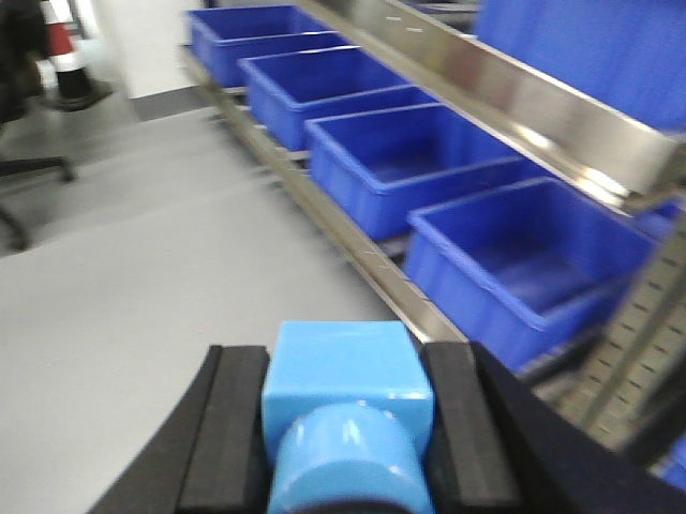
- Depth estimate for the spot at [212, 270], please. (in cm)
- 174.5cm
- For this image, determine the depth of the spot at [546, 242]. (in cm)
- 131.3cm
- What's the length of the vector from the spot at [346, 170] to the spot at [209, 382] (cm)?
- 113.6cm
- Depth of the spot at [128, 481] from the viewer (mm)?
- 80mm
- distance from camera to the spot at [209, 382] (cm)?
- 10.3cm
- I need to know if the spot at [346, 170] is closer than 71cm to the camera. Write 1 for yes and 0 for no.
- 0
